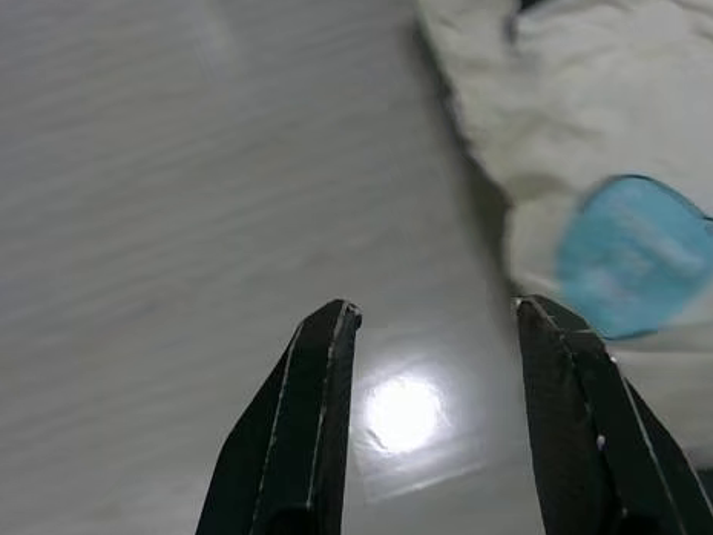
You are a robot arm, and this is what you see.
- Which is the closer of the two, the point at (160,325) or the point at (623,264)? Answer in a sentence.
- Looking at the point at (160,325) and the point at (623,264), the camera sits closer to the point at (623,264).
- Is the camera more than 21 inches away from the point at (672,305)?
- no
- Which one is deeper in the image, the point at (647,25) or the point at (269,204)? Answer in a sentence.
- Of the point at (269,204) and the point at (647,25), the camera is farther from the point at (269,204).
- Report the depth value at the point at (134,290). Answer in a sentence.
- From the look of it, the point at (134,290) is 33.2 inches from the camera.
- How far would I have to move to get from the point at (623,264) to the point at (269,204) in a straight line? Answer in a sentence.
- In the real scene, the point at (623,264) and the point at (269,204) are separated by 23.8 inches, point to point.
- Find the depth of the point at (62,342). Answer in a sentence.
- In camera coordinates, the point at (62,342) has a depth of 33.3 inches.
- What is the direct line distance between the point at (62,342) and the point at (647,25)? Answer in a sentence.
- The 3D distance between the point at (62,342) and the point at (647,25) comes to 30.9 inches.
